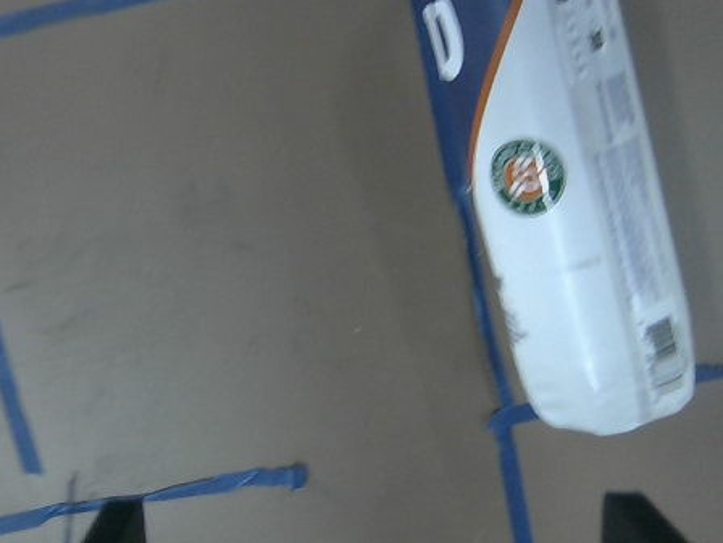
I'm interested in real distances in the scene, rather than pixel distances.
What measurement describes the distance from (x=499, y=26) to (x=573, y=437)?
216 millimetres

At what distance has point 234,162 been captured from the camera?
0.353 m

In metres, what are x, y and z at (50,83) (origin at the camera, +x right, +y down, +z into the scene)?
(-0.145, -0.088, 0.339)

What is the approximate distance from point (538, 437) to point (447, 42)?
206 millimetres

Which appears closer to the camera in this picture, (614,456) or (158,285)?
(158,285)

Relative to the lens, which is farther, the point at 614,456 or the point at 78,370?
the point at 614,456

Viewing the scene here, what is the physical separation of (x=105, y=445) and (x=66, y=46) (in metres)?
0.198

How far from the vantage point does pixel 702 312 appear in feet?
1.266

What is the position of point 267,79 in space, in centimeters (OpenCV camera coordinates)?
(-4.4, -9.0, 34.6)

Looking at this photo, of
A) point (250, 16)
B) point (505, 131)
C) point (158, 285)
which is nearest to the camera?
point (505, 131)

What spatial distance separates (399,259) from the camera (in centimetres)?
36.9

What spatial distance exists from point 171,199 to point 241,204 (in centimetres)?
3.3

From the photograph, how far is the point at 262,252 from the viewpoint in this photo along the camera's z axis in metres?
0.363

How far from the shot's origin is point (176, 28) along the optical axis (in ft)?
1.108

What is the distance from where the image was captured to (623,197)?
306 mm

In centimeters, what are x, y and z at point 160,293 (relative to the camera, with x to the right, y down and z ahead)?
(-9.9, 1.1, 36.4)

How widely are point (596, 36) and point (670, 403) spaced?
0.156 m

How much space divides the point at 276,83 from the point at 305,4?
0.038 metres

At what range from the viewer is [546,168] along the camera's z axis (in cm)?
29.9

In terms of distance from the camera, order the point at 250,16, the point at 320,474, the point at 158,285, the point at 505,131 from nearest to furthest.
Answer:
the point at 505,131, the point at 250,16, the point at 158,285, the point at 320,474

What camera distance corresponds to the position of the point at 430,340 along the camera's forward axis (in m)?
0.379

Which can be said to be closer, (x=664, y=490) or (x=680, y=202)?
(x=680, y=202)

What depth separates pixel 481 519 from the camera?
15.81 inches
